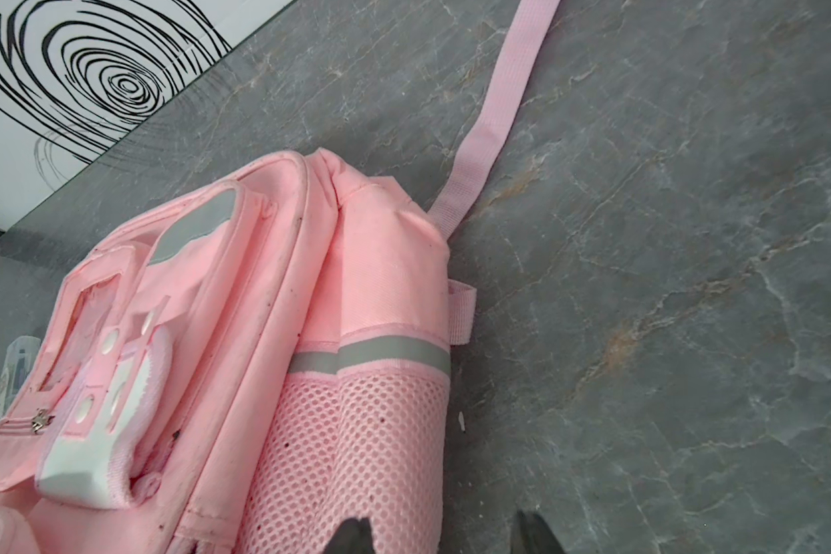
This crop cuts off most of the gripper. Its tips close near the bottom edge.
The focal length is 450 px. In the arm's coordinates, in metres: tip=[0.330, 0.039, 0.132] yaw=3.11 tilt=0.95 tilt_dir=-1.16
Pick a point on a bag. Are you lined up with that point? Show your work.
Bag: at (227, 409)
Where the gripper would land if lowered straight down: (581, 495)
Gap right in the image ≈ -0.111 m
Gap up in the image ≈ 0.033 m
Image right, in the arm's axes = (cos(yaw), sin(yaw)) = (cos(3.11), sin(3.11)) = (-1.000, 0.032)
Image up, in the arm's axes = (-sin(yaw), cos(yaw)) = (-0.032, -1.000)
Move = gap right * image right + gap up * image up = -0.111 * (-1.000, 0.032) + 0.033 * (-0.032, -1.000) = (0.110, -0.037) m
Target = tip + move = (0.330, 0.039) + (0.110, -0.037) = (0.440, 0.002) m
Distance to move = sqrt(0.110^2 + (-0.037)^2) = 0.116 m
Lined up (within 0.02 m)? 0.116 >= 0.02, so no
